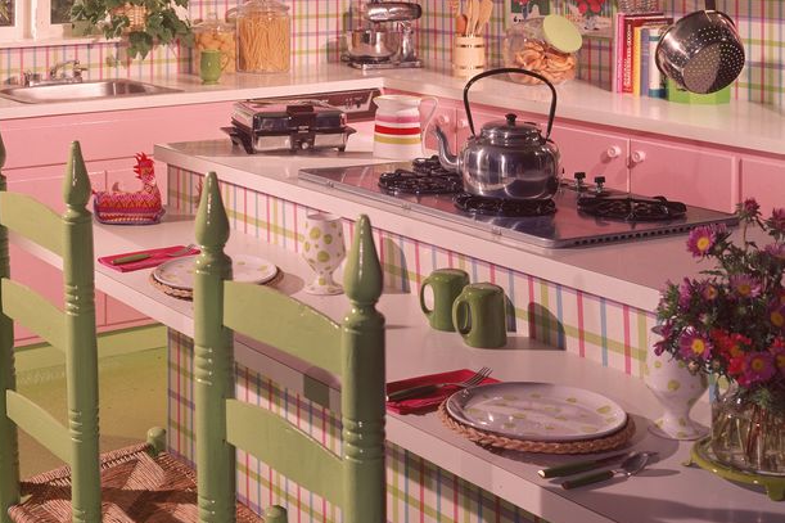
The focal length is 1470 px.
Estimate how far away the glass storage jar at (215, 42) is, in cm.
614.1
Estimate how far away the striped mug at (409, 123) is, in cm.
394.5
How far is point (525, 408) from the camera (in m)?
2.436
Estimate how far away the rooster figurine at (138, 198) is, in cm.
391.0
